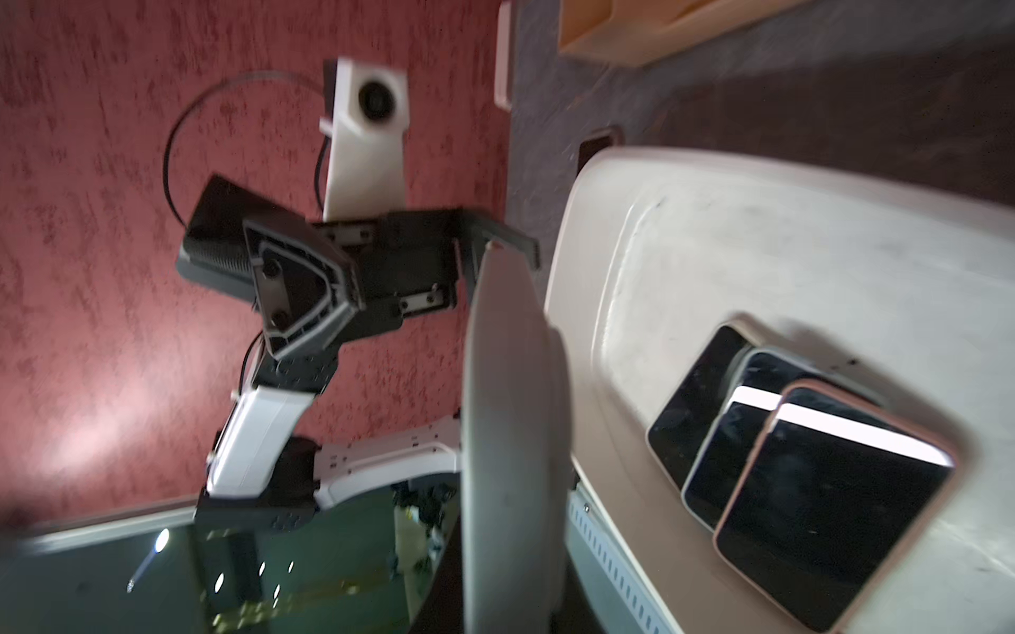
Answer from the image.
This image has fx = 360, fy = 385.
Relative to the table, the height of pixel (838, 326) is 0 mm.
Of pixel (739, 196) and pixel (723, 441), pixel (723, 441) is higher.
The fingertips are 240 mm off the table.
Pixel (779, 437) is 29 mm above the table.
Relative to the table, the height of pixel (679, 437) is 15 mm.
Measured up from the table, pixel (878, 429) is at 20 mm.
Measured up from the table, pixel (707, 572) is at 37 mm.
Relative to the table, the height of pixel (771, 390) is 28 mm.
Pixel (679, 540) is 41 mm above the table.
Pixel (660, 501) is 33 mm above the table.
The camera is 272 mm above the table.
